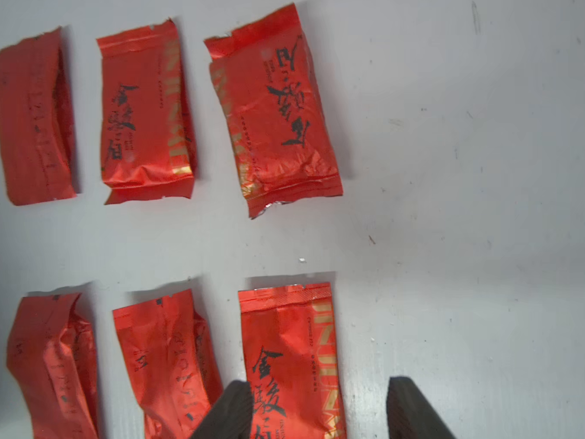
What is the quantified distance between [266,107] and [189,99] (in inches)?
2.32

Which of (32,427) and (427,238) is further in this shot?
(32,427)

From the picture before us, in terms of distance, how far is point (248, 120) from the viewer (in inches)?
6.07

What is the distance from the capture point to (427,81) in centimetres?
16.1

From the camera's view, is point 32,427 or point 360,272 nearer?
point 360,272

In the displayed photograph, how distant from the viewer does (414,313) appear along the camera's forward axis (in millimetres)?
160

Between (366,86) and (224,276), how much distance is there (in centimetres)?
13.2

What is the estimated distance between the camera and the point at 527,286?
0.15m

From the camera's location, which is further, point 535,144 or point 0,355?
point 0,355

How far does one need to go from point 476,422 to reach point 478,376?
2.3cm

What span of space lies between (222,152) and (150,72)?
64 mm

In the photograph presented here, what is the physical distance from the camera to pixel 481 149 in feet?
0.52

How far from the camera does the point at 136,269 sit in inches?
7.24

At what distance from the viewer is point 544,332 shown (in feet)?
0.50

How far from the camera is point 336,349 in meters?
0.16

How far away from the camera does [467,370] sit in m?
0.16

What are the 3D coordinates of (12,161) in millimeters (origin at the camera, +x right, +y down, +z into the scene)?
(-187, -36, 190)

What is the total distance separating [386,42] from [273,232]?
12.0cm

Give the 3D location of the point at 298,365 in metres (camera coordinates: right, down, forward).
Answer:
(0.003, 0.074, 0.159)

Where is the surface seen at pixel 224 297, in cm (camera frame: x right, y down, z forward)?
(-4.1, 4.4, 17.5)

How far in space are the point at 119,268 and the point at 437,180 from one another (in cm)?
19.9
